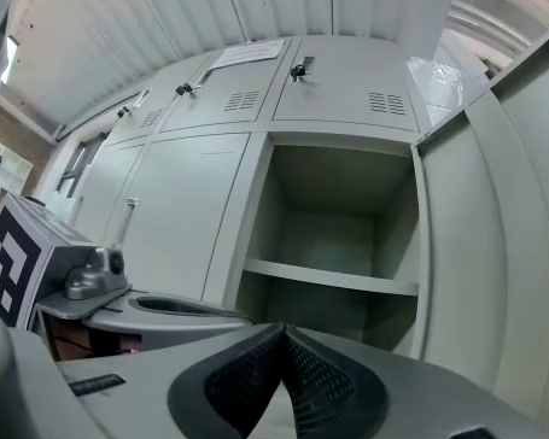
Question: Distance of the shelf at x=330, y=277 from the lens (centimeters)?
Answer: 25.1 centimeters.

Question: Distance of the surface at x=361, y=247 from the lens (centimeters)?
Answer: 57.7 centimeters.

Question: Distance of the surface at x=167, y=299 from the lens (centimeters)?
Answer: 13.3 centimeters.

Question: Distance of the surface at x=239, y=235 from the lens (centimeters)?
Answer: 24.9 centimeters.

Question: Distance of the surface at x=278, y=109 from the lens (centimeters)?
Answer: 31.7 centimeters.

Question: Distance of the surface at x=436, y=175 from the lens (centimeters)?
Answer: 20.0 centimeters.

